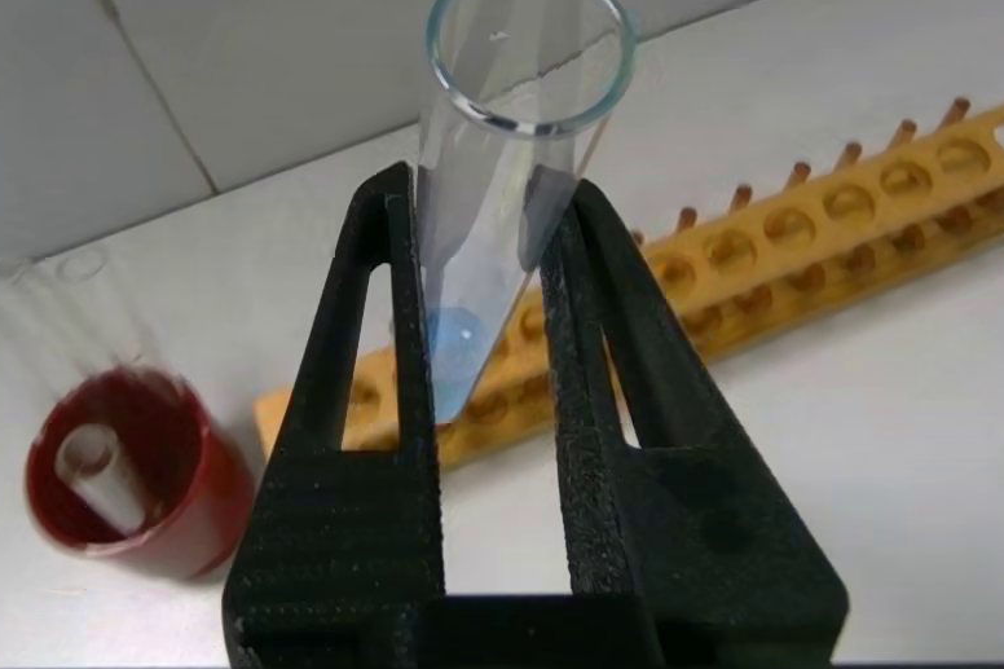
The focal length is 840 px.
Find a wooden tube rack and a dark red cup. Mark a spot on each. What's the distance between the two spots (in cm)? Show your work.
Wooden tube rack: at (880, 221), depth ≈ 36.8 cm
Dark red cup: at (133, 399), depth ≈ 38.1 cm
Gap across the image ≈ 34.4 cm
Depth gap = 38.1 − 36.8 = 1.3 cm
Straight-line distance = √(gap across the image² + depth gap²) = √(34.4² + 1.3²) = 34.4 cm
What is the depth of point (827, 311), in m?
0.431
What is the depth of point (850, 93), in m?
0.510
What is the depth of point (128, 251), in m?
0.528
